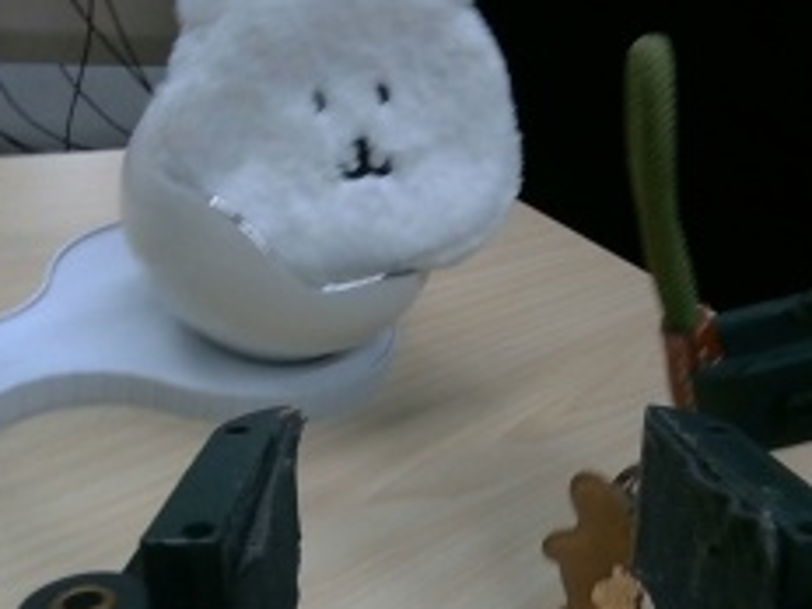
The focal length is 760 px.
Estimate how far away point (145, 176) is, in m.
0.28
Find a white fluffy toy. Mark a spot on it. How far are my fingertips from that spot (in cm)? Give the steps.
Where the fingertips would meet: at (477, 452), depth: about 11.2 cm
White fluffy toy: at (323, 155), depth: about 29.3 cm
Ahead = object depth - fingertip depth = 29.3 - 11.2 = 18.1 cm
Right of the fingertips: about -4.2 cm
Down from the fingertips: about -10.4 cm
Straight-line distance = sqrt(ahead^2 + right^2 + down^2) = sqrt(18.1^2 + (-4.2)^2 + (-10.4)^2) = 21.3 cm
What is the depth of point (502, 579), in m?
0.29
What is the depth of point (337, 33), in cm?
28.5
